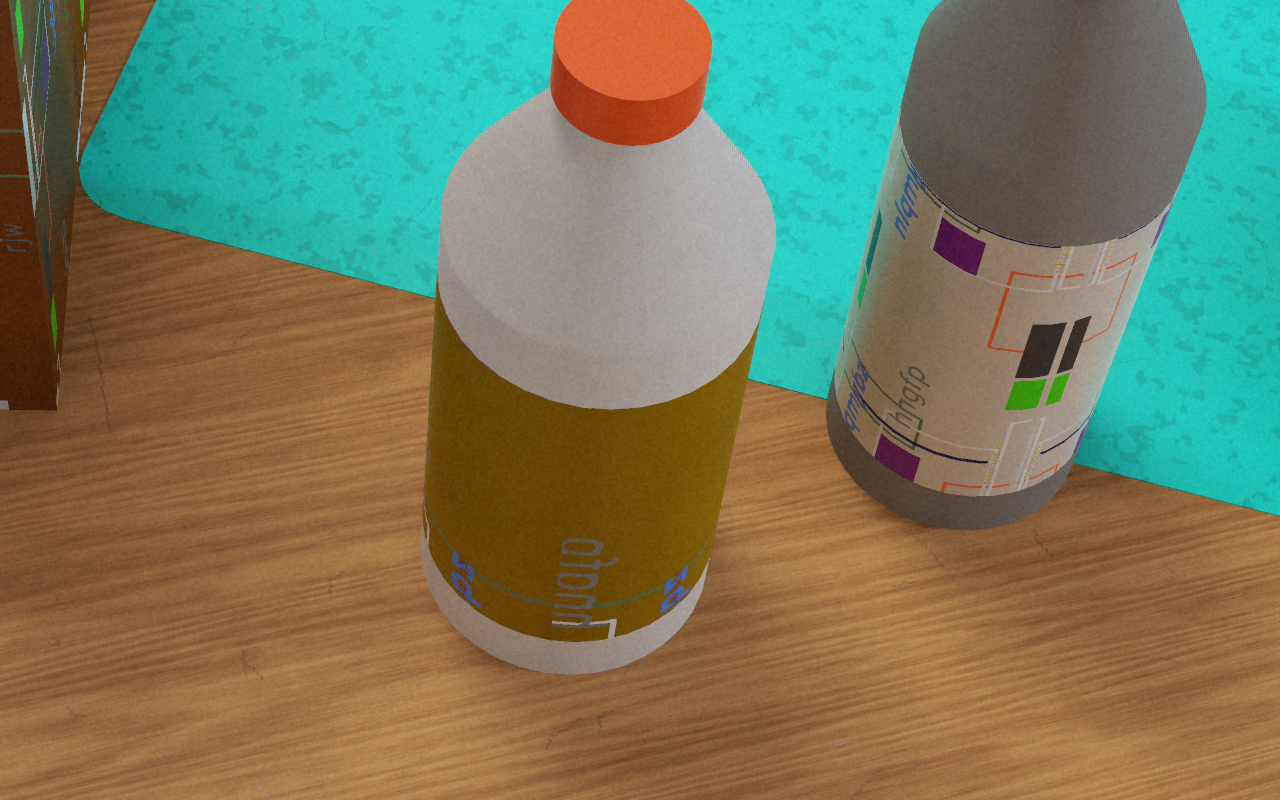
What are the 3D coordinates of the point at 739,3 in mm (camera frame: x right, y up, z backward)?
(27, 109, -806)

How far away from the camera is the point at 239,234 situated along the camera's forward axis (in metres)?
0.744

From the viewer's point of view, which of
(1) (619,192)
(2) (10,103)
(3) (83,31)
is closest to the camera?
(1) (619,192)

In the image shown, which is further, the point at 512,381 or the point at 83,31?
the point at 83,31

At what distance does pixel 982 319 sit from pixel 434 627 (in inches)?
5.79

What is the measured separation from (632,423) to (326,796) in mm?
123

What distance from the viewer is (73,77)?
737 millimetres

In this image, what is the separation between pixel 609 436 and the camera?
600 millimetres

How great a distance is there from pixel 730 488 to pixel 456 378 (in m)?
0.122

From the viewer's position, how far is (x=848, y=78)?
2.606ft

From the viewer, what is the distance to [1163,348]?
29.55 inches

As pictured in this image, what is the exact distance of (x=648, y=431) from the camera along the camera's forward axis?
1.974 feet

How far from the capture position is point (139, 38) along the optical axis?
779 mm

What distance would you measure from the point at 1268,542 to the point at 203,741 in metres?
0.263

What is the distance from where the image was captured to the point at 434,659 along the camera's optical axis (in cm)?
67.8

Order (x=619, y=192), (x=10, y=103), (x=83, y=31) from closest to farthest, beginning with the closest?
(x=619, y=192) < (x=10, y=103) < (x=83, y=31)

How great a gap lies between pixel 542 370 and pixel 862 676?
5.61 inches

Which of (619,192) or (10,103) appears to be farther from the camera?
(10,103)

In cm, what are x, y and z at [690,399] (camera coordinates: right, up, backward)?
(1.0, 0.0, -59.9)

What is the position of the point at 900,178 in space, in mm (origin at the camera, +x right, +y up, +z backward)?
(57, 48, -640)

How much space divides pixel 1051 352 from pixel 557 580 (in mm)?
121

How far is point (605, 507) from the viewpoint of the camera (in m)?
0.622
